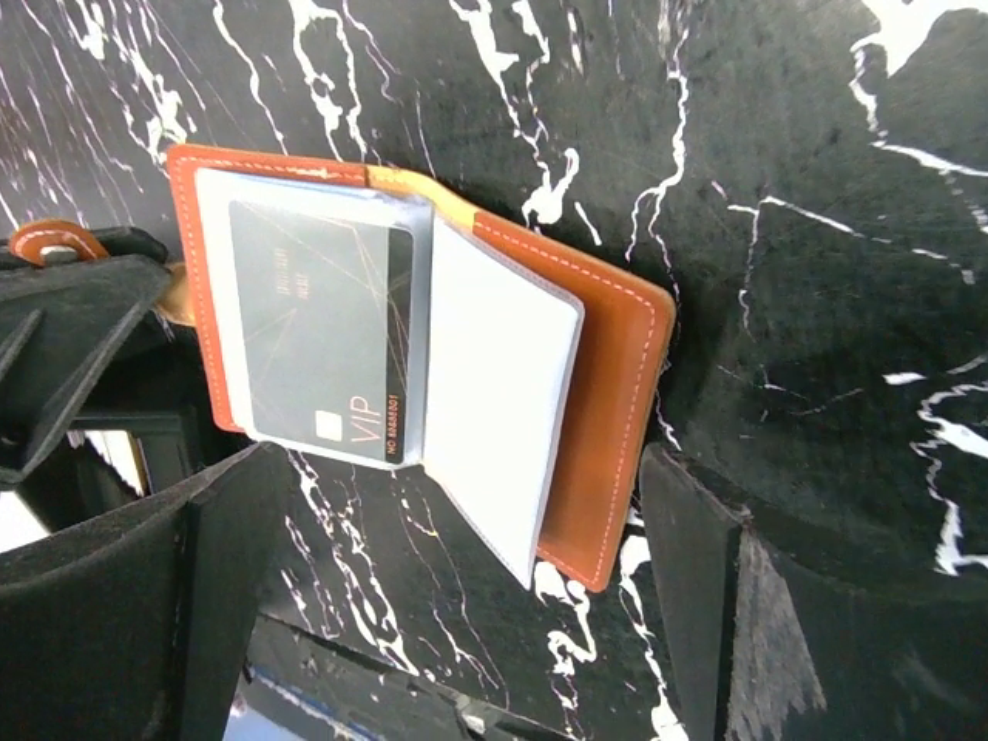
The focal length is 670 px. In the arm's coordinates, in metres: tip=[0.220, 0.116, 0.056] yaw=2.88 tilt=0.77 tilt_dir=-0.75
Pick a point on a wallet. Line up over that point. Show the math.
Wallet: at (627, 304)
Spot straight below the gripper: (530, 407)
Gap right in the image: about 0.018 m
Gap up in the image: about 0.030 m
Image right, in the arm's axes = (cos(yaw), sin(yaw)) = (cos(2.88), sin(2.88)) = (-0.966, 0.259)
Image up, in the arm's axes = (-sin(yaw), cos(yaw)) = (-0.259, -0.966)
Move = gap right * image right + gap up * image up = 0.018 * (-0.966, 0.259) + 0.030 * (-0.259, -0.966) = (-0.025, -0.024) m
New position = tip + move = (0.220, 0.116) + (-0.025, -0.024) = (0.195, 0.092) m
Length of the move = sqrt((-0.025)^2 + (-0.024)^2) = 0.035 m
Lined up to begin with (within 0.02 m)? 0.035 >= 0.02, so no
